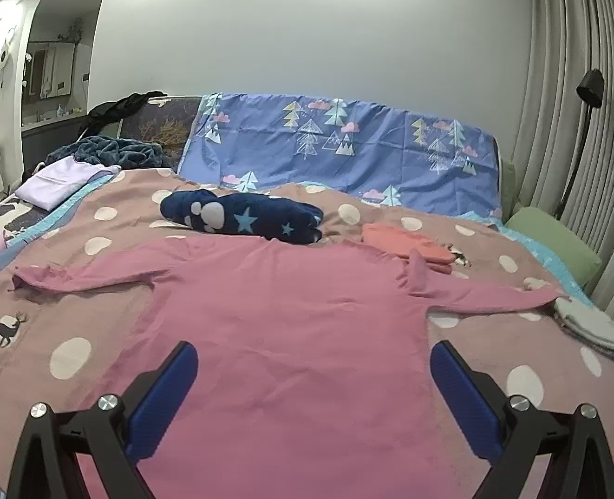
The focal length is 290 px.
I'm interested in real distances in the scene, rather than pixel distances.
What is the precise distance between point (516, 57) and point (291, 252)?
5.928ft

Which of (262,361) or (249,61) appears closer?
(262,361)

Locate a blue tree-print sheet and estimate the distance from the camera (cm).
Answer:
[345, 153], 117.2 cm

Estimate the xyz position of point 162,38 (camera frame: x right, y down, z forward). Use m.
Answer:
(-0.843, -1.233, 1.155)

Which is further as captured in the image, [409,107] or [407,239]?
[409,107]

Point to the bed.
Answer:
(545, 352)

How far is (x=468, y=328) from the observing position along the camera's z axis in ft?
1.22

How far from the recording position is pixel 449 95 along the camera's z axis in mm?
1232

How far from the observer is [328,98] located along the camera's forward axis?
1169mm

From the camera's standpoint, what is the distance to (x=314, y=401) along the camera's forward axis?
26.4 centimetres

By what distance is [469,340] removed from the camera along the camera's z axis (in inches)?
13.77

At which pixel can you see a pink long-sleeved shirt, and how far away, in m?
[284,338], 0.340 m

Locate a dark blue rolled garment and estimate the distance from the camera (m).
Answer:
(243, 218), 0.596 m

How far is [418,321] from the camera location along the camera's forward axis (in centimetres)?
37.3

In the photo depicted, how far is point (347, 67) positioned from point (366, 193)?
2.248 ft

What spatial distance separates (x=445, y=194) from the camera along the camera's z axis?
1135mm

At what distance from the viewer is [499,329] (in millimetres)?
364

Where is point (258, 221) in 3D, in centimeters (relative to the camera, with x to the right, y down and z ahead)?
(-10.3, -5.8, 59.2)

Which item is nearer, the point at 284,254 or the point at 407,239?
the point at 284,254

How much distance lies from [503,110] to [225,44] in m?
1.59

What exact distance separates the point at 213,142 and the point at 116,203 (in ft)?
1.96
